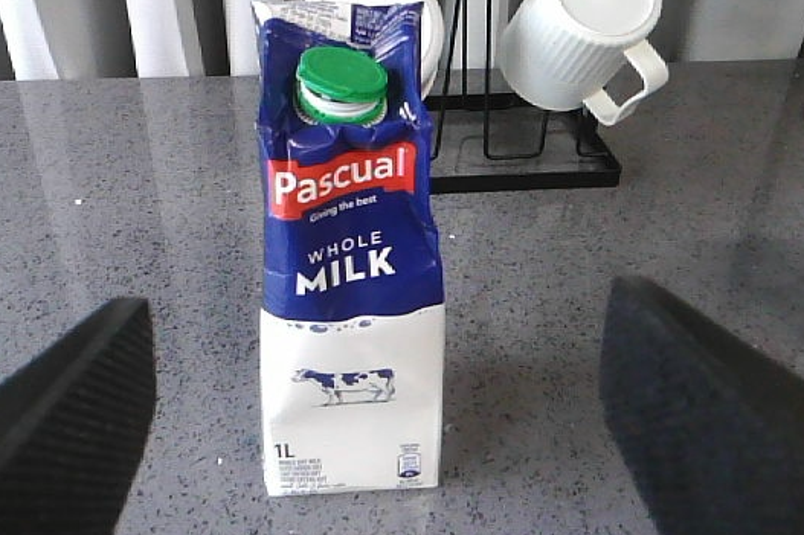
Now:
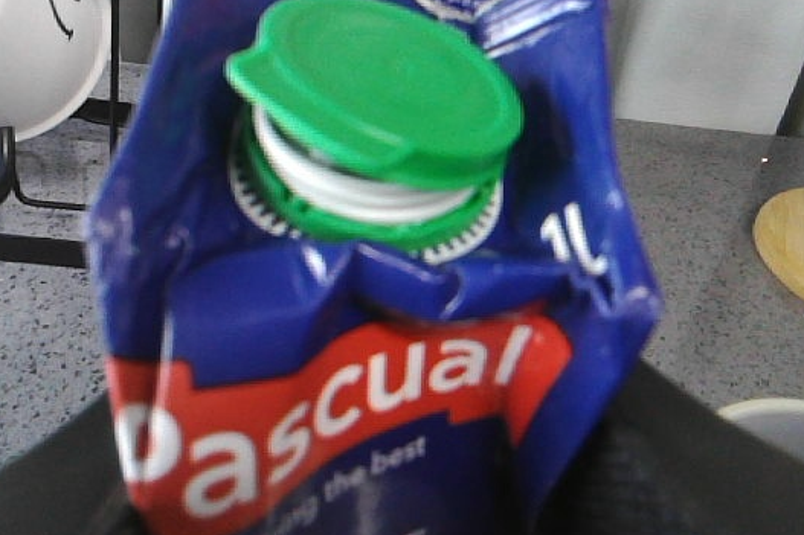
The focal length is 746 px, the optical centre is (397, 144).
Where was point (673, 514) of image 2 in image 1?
on the gripper
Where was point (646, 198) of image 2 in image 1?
[734, 110]
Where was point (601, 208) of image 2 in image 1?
moved
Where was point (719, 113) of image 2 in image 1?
[758, 49]
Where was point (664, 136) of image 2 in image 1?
[725, 70]
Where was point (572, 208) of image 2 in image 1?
moved
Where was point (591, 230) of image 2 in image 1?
moved
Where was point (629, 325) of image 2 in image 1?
on the gripper
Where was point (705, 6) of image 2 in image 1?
out of view
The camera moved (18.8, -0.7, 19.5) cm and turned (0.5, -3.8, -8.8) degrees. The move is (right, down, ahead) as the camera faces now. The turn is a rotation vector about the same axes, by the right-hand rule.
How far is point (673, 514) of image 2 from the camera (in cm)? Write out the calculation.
In image 1: it moves with the camera, so can't triangulate
Depth ≈ 6.6 cm
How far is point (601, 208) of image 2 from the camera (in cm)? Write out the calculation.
In image 1: it moved, so can't triangulate
Depth ≈ 7.1 cm
